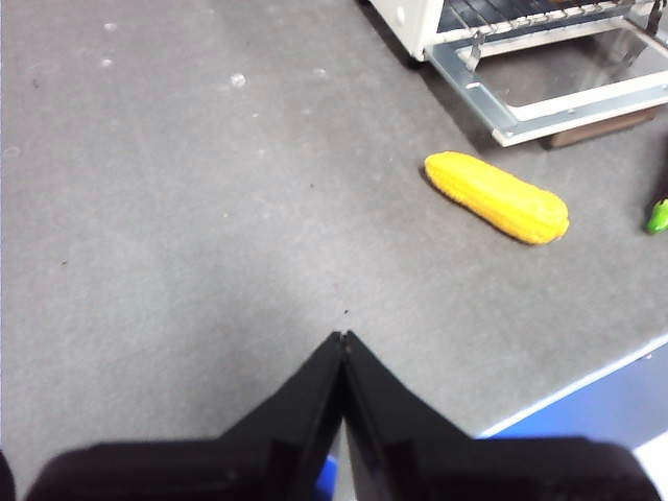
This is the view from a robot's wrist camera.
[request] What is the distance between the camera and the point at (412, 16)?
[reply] ~500 mm
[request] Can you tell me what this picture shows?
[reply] A dark gripper is held over a grey surface with a toy-like yellow corn cob, an open toaster oven at the top right, and part of a dark item with a green tip at the right edge.
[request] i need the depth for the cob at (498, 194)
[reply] ~406 mm
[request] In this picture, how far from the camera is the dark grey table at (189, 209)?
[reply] ~425 mm
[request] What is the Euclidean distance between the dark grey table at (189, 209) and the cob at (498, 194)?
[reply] ~271 mm
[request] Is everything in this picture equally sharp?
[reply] No, the dark gripper at the bottom is blurry, while the surface beyond it is clearer.
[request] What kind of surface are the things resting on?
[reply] A flat, scuffed dark grey surface
